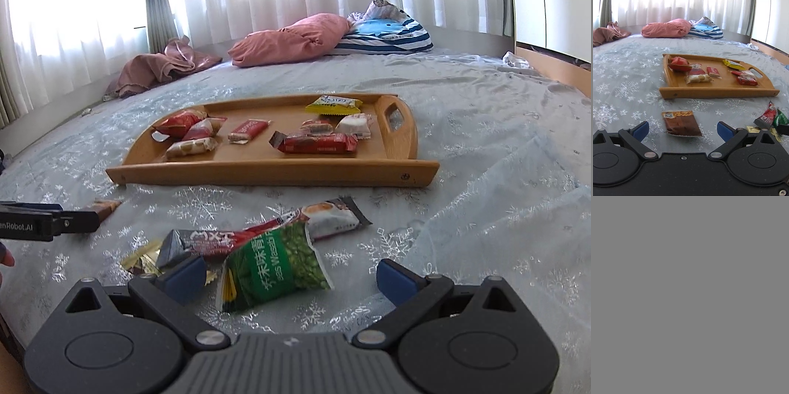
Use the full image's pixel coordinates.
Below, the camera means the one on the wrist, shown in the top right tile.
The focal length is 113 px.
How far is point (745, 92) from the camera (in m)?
0.254
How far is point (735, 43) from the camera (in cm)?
116.6
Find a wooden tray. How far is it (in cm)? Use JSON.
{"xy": [714, 91], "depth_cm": 23.8}
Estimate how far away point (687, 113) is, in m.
0.196
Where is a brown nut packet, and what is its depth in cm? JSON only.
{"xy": [681, 124], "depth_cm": 16.2}
